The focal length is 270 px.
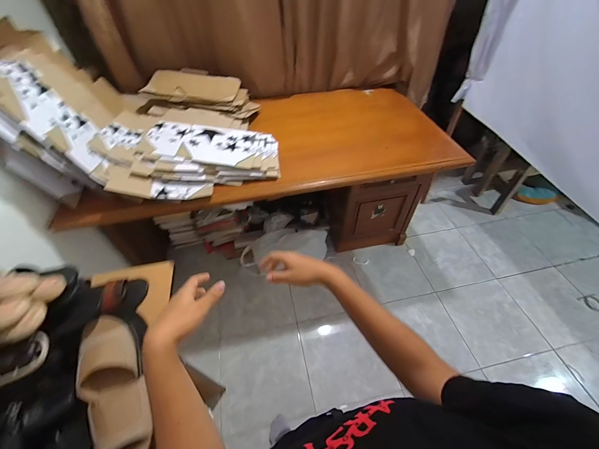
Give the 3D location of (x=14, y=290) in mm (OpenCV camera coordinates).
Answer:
(-507, 117, 475)

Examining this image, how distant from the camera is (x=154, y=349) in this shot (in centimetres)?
30.9

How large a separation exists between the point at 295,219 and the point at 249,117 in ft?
2.382

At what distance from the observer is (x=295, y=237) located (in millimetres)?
1504

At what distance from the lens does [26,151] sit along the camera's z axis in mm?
723

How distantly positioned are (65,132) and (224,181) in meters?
0.491

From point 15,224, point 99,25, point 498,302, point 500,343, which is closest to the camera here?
point 15,224

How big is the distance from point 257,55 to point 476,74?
3.403 feet

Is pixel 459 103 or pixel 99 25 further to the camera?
pixel 459 103

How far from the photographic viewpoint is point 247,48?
1241 mm

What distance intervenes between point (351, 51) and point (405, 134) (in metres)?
0.533

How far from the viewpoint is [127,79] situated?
3.985ft

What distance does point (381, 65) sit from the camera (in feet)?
4.497

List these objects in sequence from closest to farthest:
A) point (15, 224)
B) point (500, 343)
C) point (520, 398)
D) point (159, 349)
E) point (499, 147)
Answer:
point (520, 398) → point (159, 349) → point (15, 224) → point (500, 343) → point (499, 147)

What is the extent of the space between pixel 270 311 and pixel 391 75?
1394 mm

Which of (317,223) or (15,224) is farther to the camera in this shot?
(317,223)

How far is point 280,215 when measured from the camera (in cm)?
163.5

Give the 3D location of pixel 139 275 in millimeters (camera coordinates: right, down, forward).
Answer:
(-455, 146, 759)

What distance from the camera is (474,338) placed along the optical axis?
127.5cm

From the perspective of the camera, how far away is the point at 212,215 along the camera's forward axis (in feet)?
5.016

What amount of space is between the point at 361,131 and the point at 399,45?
0.436 meters

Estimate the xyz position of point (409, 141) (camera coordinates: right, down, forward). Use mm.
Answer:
(483, -364, 1176)

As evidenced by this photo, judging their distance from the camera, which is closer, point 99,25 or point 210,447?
point 210,447
